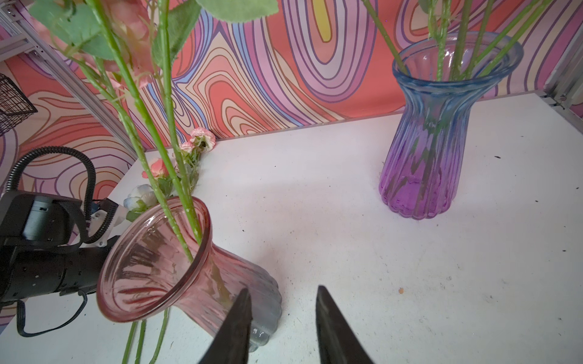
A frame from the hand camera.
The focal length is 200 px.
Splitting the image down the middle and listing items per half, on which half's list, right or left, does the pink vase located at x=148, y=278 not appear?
Right.
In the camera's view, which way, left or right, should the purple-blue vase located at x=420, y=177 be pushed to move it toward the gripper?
Left.
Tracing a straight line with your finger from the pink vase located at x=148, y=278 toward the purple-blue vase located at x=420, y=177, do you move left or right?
Right.
